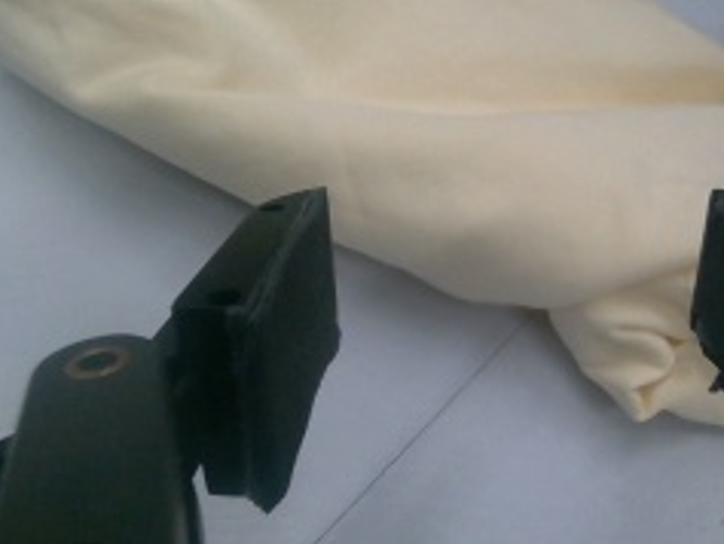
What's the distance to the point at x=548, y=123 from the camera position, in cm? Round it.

18 cm, roughly.

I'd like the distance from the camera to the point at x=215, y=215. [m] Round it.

I'd say 0.20 m.

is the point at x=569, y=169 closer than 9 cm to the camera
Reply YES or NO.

NO

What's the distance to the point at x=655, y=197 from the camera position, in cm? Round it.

17 cm or so.

